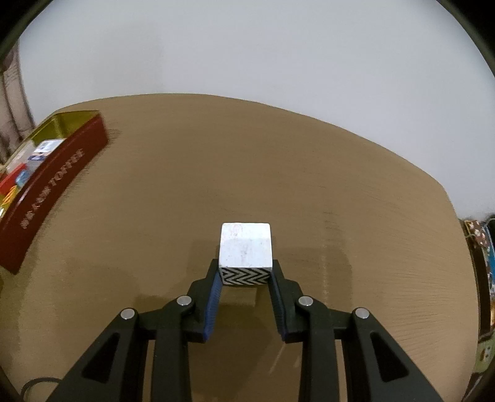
* **object width the white cube seen at column 244, row 257:** 1.2 inches.
* **depth of the white cube seen at column 244, row 257:** 4.2 inches.
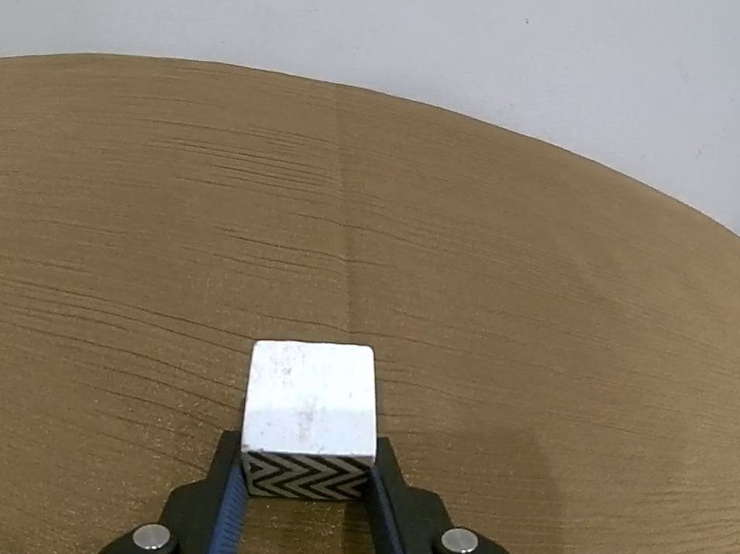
* **depth of the white cube seen at column 308, row 424:** 4.2 inches.
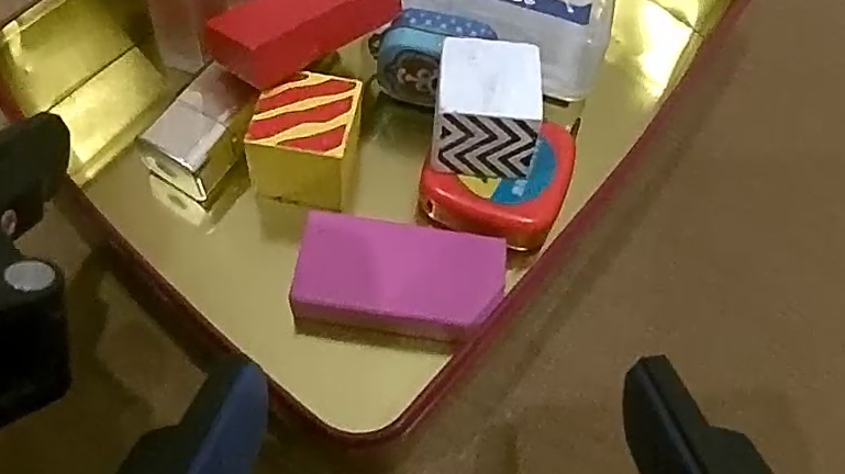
* **depth of the white cube seen at column 487, row 94:** 7.5 inches.
